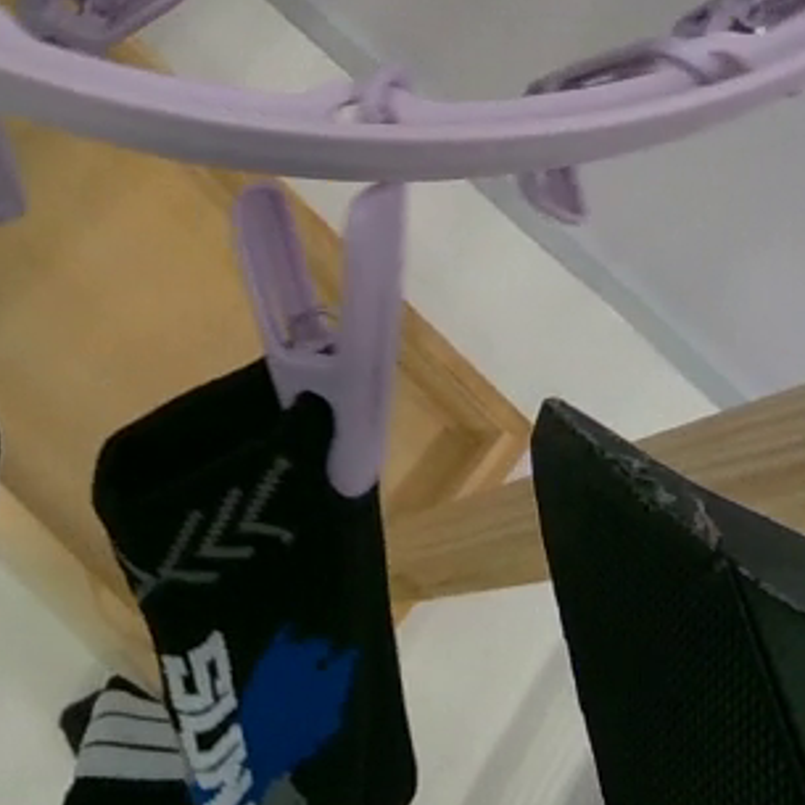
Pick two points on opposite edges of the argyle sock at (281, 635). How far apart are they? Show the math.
Real size ≈ 5.3 cm
Opposite edges: (162, 672), (389, 603)
Apparent size = √((389 − 162)² + (672 − 603)²) = 237 px
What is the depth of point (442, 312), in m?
0.637
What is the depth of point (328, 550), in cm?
21.1
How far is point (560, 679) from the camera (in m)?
0.576
